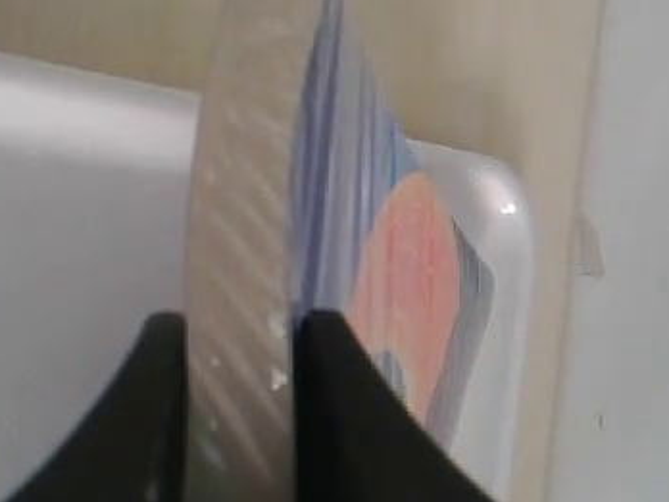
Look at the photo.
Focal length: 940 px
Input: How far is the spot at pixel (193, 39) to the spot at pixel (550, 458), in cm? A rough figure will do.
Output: Roughly 21 centimeters
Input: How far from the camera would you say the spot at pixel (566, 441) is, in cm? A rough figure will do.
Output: Roughly 36 centimeters
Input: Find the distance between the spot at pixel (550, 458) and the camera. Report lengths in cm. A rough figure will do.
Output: Roughly 36 centimeters
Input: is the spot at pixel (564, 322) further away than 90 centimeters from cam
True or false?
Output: False
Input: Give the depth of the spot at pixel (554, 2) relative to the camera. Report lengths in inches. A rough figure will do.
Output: Roughly 13 inches
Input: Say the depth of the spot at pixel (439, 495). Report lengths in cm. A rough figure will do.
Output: Roughly 8 centimeters
